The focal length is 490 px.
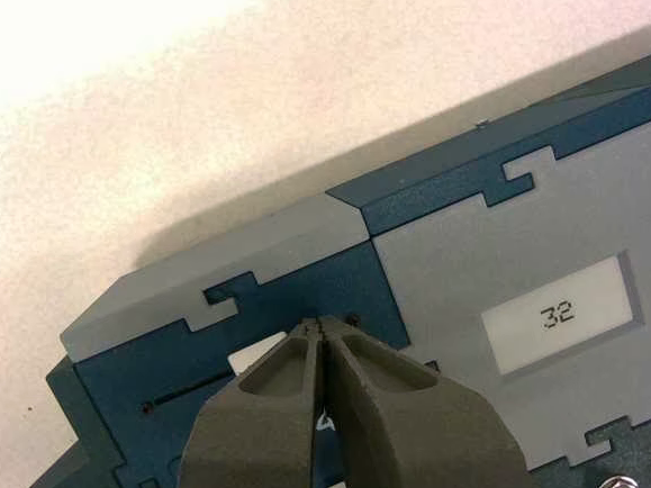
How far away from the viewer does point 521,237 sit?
0.158 meters

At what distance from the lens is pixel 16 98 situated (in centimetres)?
20.6

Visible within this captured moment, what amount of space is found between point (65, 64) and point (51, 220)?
70 millimetres

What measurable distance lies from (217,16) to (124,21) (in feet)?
0.134

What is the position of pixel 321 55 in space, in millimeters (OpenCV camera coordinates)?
(-3, -86, 224)

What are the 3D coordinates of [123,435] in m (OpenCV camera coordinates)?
(-0.064, 0.061, 0.148)

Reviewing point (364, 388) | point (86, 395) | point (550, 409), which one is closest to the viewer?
point (364, 388)

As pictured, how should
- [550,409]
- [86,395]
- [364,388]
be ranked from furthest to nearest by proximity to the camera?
[550,409]
[86,395]
[364,388]

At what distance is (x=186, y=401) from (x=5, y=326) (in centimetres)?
13.1

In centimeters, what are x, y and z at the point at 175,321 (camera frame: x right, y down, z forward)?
(-4.6, 2.4, 14.5)

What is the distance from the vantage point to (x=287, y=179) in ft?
0.755

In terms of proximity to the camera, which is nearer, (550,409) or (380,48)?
(550,409)

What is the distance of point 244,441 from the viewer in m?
0.071

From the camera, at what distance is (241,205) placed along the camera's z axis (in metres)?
0.229

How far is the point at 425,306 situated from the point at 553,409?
0.060 m

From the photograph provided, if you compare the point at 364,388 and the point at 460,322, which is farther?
the point at 460,322

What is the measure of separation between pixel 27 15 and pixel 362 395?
0.708 ft

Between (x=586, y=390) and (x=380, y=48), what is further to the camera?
(x=380, y=48)

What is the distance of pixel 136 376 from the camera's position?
146mm

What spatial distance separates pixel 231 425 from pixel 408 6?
8.29 inches

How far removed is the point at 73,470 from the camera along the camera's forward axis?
0.488 ft

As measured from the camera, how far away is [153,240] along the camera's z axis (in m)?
0.225

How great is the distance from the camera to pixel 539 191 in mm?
157
